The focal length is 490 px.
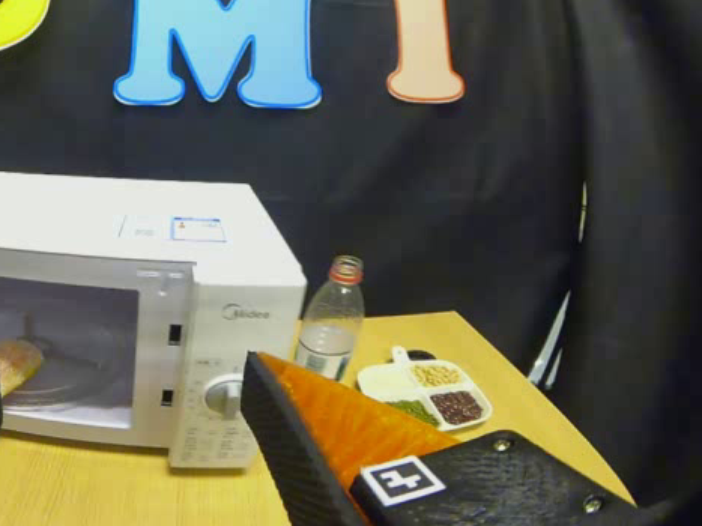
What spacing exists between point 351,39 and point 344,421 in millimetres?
768

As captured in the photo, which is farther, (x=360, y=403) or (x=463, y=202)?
(x=463, y=202)

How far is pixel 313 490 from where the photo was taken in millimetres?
98

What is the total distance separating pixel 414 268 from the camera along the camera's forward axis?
91.7 cm

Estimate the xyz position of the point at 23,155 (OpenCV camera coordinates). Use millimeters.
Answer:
(-480, -175, 575)

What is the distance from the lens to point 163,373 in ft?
1.159

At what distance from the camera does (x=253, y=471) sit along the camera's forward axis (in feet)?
1.414

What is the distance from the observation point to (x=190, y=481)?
1.293 feet

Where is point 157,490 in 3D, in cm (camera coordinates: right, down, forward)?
(-13.9, 23.9, 37.0)

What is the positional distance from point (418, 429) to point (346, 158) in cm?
72.4

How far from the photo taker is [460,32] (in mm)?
819

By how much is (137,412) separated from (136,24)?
610 mm

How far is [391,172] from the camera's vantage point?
0.841 m

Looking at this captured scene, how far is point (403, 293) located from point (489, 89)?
0.458 meters

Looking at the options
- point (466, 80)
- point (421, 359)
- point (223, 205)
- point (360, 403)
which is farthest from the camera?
point (466, 80)

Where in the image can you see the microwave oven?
(68, 298)

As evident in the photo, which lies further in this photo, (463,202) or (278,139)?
(463,202)

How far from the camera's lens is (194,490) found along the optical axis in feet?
1.266
